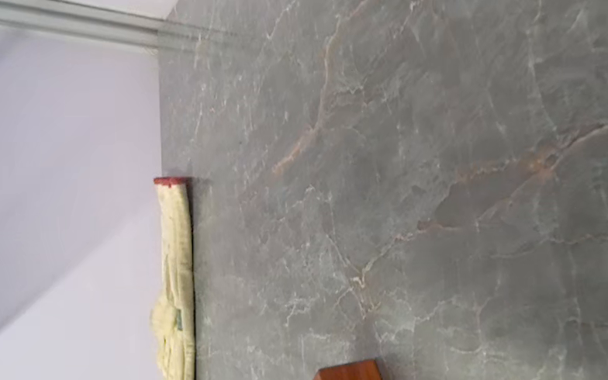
Query: Need to know if the point at (596,208) is further from the camera than the point at (253,177). Write 1 for yes and 0 for no.
Result: 0
Query: The point at (293,171) or the point at (264,316): which one is farther away from the camera?
Result: point at (264,316)
Query: Find the depth of the point at (278,98). [inches] No need to be exact. Just the number.
Result: 13
Query: distance from camera to the point at (388,291), in inches? No need to be exact. Just the number.
Result: 9
